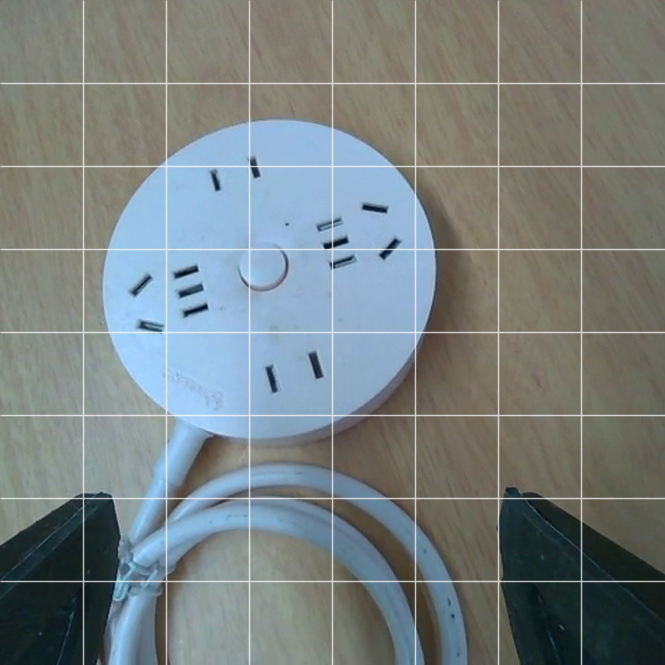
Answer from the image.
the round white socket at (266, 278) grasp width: 3.9 inches
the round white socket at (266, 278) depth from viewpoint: 6.3 inches
